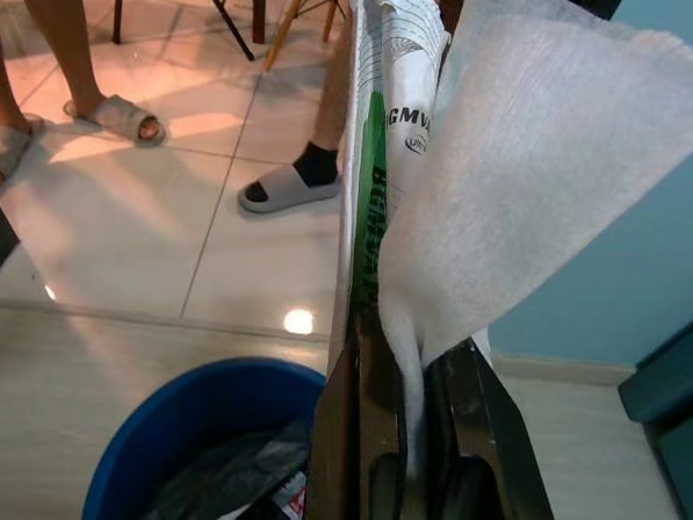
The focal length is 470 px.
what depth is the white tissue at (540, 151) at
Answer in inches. Around 2.3 inches.
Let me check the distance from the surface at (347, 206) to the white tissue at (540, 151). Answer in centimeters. Around 6.1 centimeters.
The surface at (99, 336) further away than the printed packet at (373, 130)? Yep.
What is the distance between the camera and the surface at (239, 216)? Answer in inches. Around 42.1 inches.
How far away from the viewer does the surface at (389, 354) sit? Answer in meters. Around 0.072 meters.
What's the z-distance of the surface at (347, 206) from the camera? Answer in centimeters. Around 11.5 centimeters.
